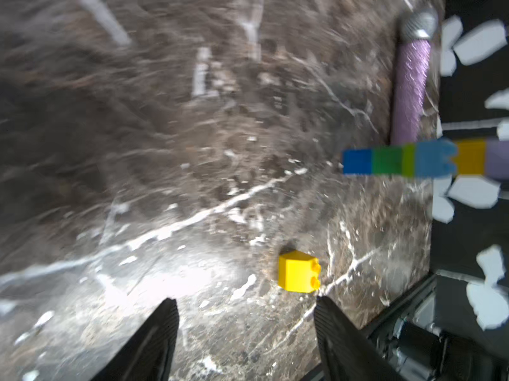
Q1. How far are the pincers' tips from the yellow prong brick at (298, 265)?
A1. approx 0.146 m

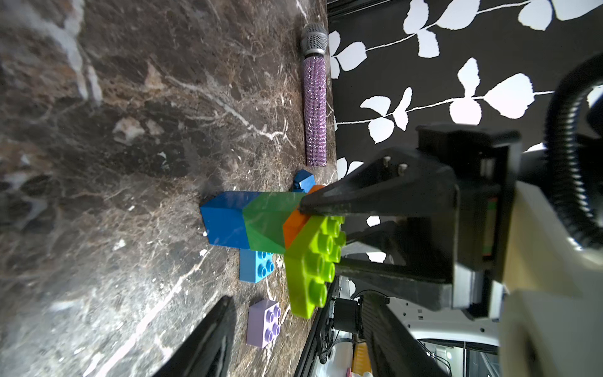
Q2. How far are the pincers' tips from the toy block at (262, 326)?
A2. approx 0.145 m

